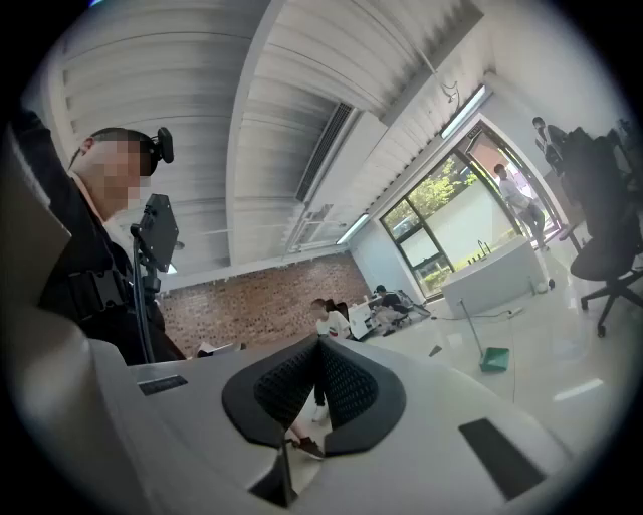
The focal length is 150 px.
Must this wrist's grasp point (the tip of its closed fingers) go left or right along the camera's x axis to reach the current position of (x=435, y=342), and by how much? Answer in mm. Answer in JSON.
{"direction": "right", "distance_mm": 2922}

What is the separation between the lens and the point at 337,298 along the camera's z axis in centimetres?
693.4

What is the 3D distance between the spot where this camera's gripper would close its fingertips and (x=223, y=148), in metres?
3.251

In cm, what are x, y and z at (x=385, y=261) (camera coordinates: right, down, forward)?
(351.1, 36.4, 687.7)

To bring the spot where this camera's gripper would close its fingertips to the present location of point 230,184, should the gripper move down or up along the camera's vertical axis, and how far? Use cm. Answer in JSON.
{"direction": "up", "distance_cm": 143.1}

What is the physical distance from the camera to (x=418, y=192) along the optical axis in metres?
5.294

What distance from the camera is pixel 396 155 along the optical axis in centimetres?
402.6

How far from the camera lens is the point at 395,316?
503.3 centimetres

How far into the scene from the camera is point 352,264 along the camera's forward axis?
8.375m

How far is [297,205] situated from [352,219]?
348.5 cm

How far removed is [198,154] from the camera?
1997mm

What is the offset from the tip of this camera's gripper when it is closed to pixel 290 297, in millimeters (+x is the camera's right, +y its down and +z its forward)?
(-929, 1776, 5985)

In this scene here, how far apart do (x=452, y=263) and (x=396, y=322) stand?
10.677 feet

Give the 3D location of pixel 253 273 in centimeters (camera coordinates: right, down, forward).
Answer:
(-247.2, 81.3, 596.1)

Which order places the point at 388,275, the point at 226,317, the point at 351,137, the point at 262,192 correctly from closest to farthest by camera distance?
the point at 351,137 < the point at 262,192 < the point at 226,317 < the point at 388,275

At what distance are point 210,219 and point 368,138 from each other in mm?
4253

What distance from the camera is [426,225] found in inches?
208.05

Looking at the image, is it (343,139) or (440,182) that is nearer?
(343,139)

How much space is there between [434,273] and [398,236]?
2301 millimetres

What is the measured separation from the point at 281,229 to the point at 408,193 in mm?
5604

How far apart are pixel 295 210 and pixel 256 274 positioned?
314.6 centimetres

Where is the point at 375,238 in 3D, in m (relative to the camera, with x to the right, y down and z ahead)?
(3.087, -0.731, 7.118)

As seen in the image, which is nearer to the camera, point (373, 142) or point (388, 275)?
point (373, 142)

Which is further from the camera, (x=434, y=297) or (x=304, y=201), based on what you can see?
(x=434, y=297)

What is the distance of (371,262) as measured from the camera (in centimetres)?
759.9

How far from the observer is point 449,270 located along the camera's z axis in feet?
15.587

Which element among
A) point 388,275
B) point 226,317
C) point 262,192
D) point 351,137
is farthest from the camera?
point 388,275
